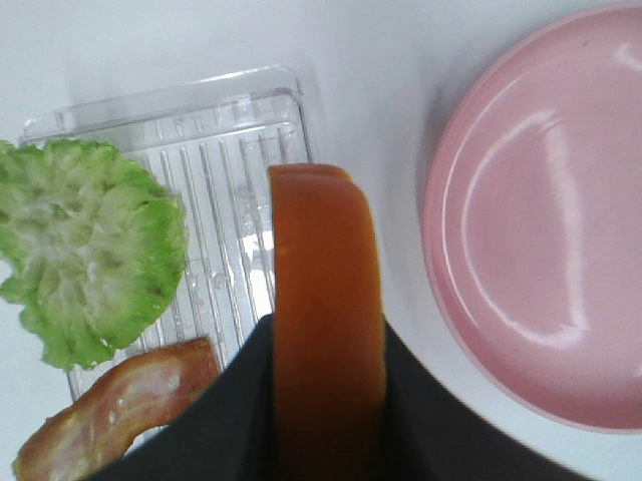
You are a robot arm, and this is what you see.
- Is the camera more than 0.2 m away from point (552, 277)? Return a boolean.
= true
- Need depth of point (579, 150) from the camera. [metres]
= 0.263
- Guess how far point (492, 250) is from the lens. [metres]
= 0.267
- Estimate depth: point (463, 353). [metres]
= 0.277
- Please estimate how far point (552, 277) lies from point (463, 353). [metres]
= 0.063
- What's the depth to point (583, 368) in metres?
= 0.269
